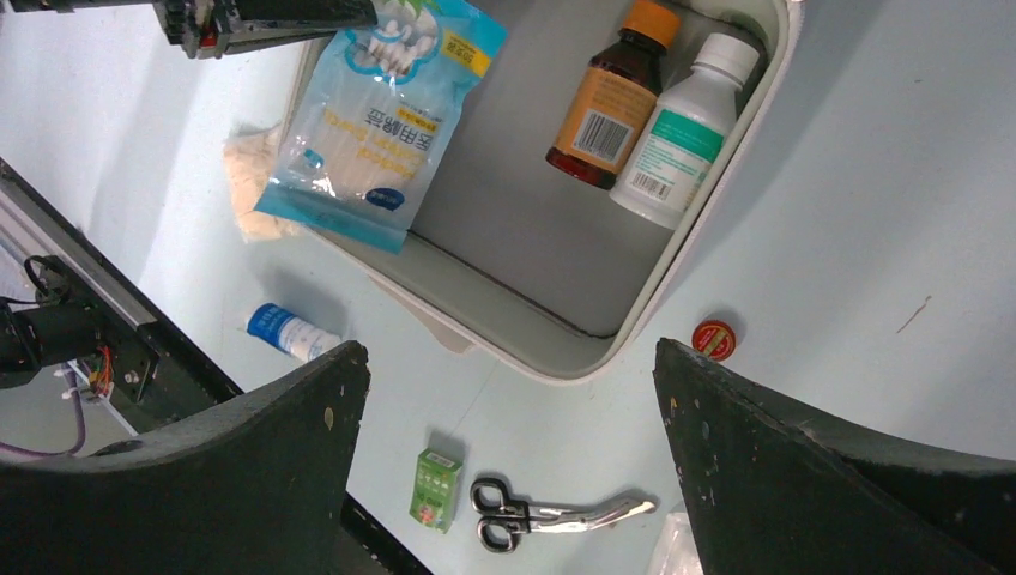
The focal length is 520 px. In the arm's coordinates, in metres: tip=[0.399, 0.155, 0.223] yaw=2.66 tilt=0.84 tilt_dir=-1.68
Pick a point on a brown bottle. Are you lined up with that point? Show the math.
Brown bottle: at (622, 84)
Where the gripper would land, going straight down: (630, 282)
Offset right in the picture ≈ 0.002 m
Offset up in the picture ≈ 0.111 m
Picture right, in the arm's axes = (cos(yaw), sin(yaw)) = (cos(2.66), sin(2.66)) = (-0.886, 0.463)
Picture up, in the arm's axes = (-sin(yaw), cos(yaw)) = (-0.463, -0.886)
Move = offset right * picture right + offset up * picture up = 0.002 * (-0.886, 0.463) + 0.111 * (-0.463, -0.886) = (-0.053, -0.097) m
Goal = tip + move = (0.399, 0.155) + (-0.053, -0.097) = (0.346, 0.058) m
Distance to move = sqrt((-0.053)^2 + (-0.097)^2) = 0.111 m
Lined up (within 0.02 m)? 0.111 >= 0.02, so no
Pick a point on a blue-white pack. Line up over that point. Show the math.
Blue-white pack: at (397, 72)
Where the gripper would land, going straight down: (630, 282)
Offset right in the picture ≈ -0.125 m
Offset up in the picture ≈ 0.125 m
Picture right, in the arm's axes = (cos(yaw), sin(yaw)) = (cos(2.66), sin(2.66)) = (-0.886, 0.463)
Picture up, in the arm's axes = (-sin(yaw), cos(yaw)) = (-0.463, -0.886)
Move = offset right * picture right + offset up * picture up = -0.125 * (-0.886, 0.463) + 0.125 * (-0.463, -0.886) = (0.053, -0.169) m
Goal = tip + move = (0.399, 0.155) + (0.053, -0.169) = (0.452, -0.014) m
Distance to move = sqrt(0.053^2 + (-0.169)^2) = 0.177 m
Lined up before moving (within 0.02 m)? 0.177 >= 0.02, so no
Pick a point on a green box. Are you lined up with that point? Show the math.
Green box: at (431, 508)
Where the gripper would land, going straight down: (630, 282)
Offset right in the picture ≈ -0.152 m
Offset up in the picture ≈ -0.188 m
Picture right, in the arm's axes = (cos(yaw), sin(yaw)) = (cos(2.66), sin(2.66)) = (-0.886, 0.463)
Picture up, in the arm's axes = (-sin(yaw), cos(yaw)) = (-0.463, -0.886)
Move = offset right * picture right + offset up * picture up = -0.152 * (-0.886, 0.463) + (-0.188) * (-0.463, -0.886) = (0.222, 0.096) m
Goal = tip + move = (0.399, 0.155) + (0.222, 0.096) = (0.621, 0.251) m
Distance to move = sqrt(0.222^2 + 0.096^2) = 0.242 m
Lined up (within 0.02 m)? 0.242 >= 0.02, so no
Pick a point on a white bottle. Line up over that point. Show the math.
White bottle: at (693, 120)
Where the gripper would land, going straight down: (630, 282)
Offset right in the picture ≈ 0.038 m
Offset up in the picture ≈ 0.090 m
Picture right, in the arm's axes = (cos(yaw), sin(yaw)) = (cos(2.66), sin(2.66)) = (-0.886, 0.463)
Picture up, in the arm's axes = (-sin(yaw), cos(yaw)) = (-0.463, -0.886)
Move = offset right * picture right + offset up * picture up = 0.038 * (-0.886, 0.463) + 0.090 * (-0.463, -0.886) = (-0.075, -0.062) m
Goal = tip + move = (0.399, 0.155) + (-0.075, -0.062) = (0.324, 0.093) m
Distance to move = sqrt((-0.075)^2 + (-0.062)^2) = 0.097 m
Lined up before moving (within 0.02 m)? 0.097 >= 0.02, so no
